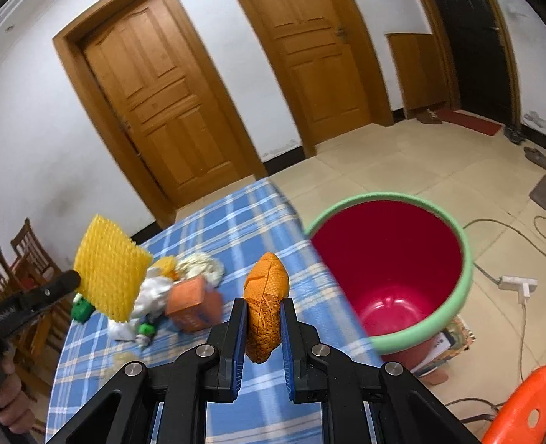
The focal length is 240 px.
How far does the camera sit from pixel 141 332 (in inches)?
9.73

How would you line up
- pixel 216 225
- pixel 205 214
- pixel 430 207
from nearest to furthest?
pixel 430 207, pixel 216 225, pixel 205 214

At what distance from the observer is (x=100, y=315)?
0.344 meters

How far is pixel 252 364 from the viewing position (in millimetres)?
192

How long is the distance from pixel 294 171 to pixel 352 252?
1.460m

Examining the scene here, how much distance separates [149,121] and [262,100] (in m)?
0.939

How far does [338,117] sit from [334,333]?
2.195 meters

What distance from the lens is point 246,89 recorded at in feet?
4.978

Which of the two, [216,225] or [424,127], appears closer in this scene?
[216,225]

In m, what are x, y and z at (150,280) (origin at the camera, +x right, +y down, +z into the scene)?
(-0.159, 0.073, 0.270)

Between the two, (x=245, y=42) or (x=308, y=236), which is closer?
(x=308, y=236)

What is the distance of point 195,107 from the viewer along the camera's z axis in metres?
1.676

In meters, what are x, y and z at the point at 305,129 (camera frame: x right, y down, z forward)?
(0.264, -0.750, 1.801)

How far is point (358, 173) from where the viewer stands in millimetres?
1464

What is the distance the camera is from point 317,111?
76.49 inches

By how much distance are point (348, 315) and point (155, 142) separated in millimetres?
2036

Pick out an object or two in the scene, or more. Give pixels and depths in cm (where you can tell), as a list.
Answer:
- orange carton (190, 304): 22.5 cm
- orange plastic stool (531, 411)
- power strip (518, 284)
- orange peel (266, 307): 10.8 cm

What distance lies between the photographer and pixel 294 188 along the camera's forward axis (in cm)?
160.1
